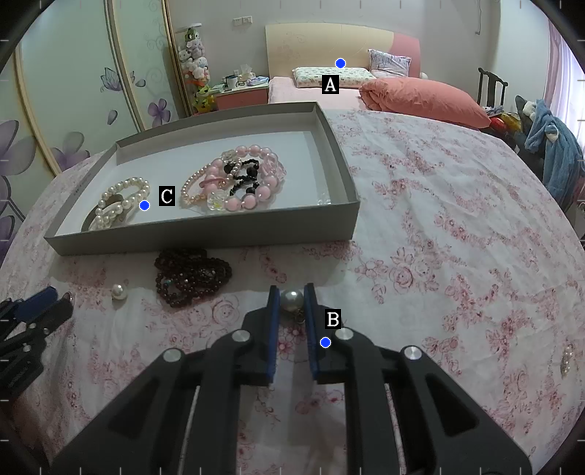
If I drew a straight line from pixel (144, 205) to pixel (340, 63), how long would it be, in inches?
84.9 in
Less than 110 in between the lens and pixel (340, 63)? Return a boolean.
True
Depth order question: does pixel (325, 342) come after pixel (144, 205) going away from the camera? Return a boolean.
False
